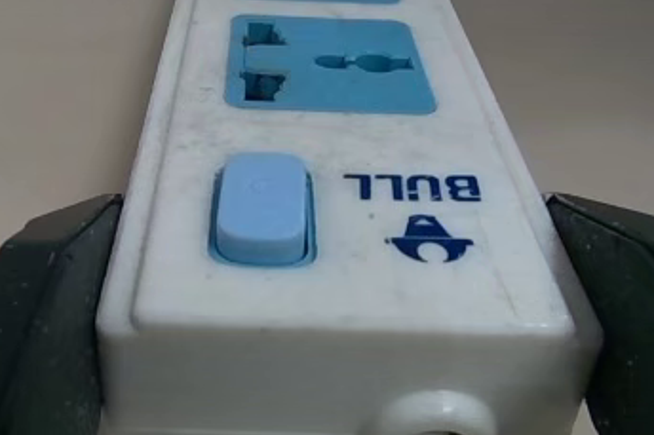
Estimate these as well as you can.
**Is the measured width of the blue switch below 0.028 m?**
yes

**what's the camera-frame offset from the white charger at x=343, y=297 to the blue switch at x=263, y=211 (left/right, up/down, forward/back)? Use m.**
0.009 m left, 0.009 m up, 0.006 m forward

